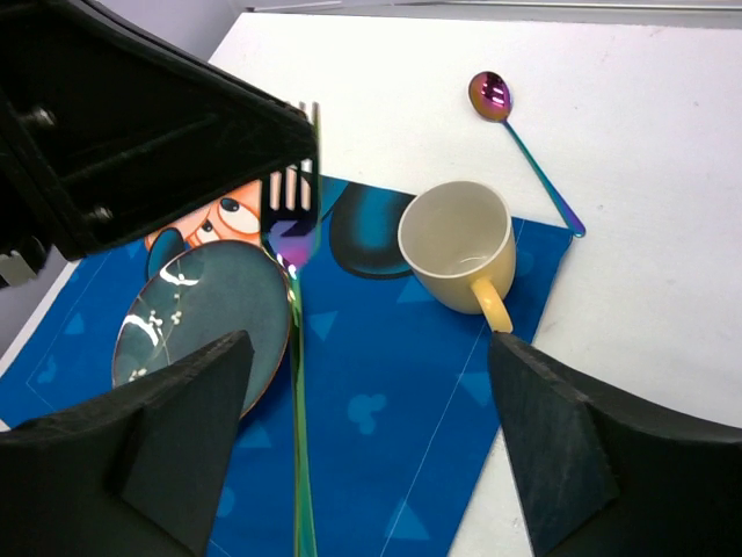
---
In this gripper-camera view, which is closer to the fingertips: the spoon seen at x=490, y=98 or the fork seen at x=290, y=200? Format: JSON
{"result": "fork"}
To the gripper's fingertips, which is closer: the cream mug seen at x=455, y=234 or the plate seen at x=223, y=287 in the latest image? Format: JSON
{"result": "cream mug"}
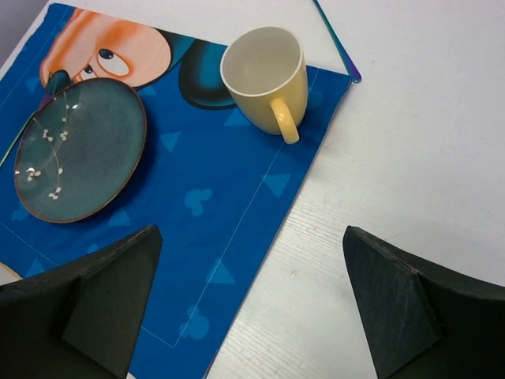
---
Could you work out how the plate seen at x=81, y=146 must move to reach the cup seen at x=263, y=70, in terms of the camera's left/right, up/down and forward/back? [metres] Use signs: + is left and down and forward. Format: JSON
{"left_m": -0.257, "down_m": -0.069, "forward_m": -0.104}
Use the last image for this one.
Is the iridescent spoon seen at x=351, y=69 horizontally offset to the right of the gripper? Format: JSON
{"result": true}
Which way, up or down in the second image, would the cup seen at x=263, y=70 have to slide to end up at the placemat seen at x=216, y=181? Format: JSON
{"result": "down"}
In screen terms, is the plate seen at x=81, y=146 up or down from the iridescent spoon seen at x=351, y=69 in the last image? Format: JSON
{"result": "down"}
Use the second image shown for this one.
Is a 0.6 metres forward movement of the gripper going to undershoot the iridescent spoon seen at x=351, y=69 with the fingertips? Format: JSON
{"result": false}
